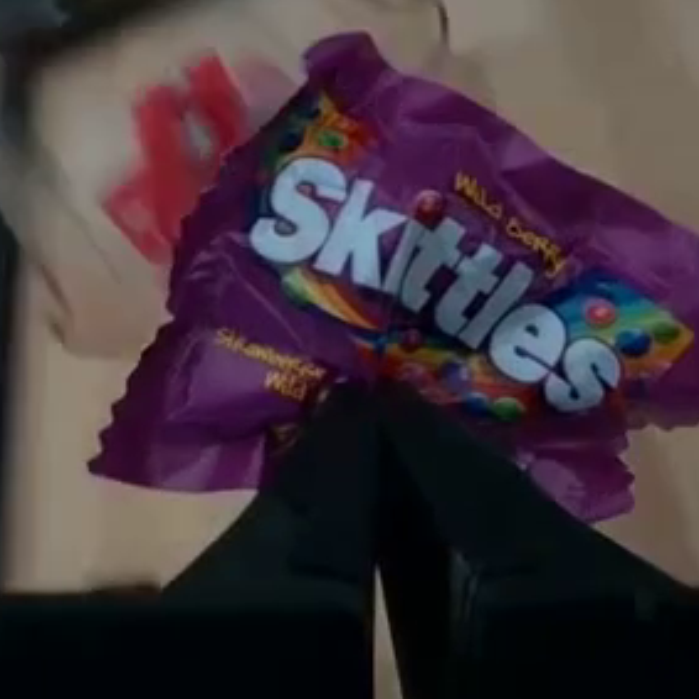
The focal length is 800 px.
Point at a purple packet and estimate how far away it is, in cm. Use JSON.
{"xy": [403, 250], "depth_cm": 10.5}
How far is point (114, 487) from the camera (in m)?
0.348
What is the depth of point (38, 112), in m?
0.483
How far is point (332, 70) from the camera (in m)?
0.110
